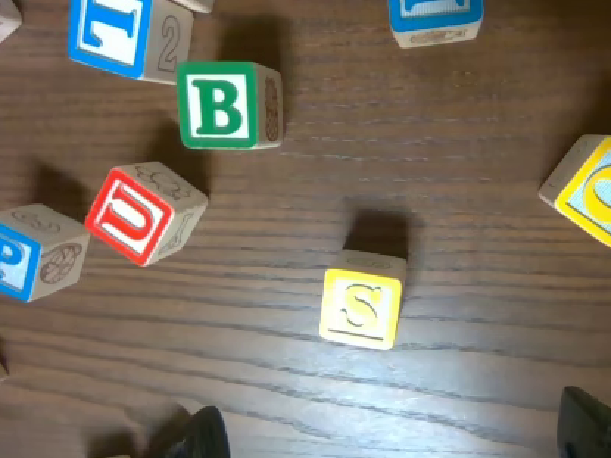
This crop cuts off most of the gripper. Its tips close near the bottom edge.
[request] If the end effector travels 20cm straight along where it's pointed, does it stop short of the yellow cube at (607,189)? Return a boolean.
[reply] false
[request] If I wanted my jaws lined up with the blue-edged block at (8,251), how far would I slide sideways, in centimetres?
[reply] left: 15.6cm
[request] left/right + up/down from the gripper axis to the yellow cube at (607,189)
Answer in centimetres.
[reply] right: 7.8cm / up: 2.7cm
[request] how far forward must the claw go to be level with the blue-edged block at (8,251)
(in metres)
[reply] 0.110m
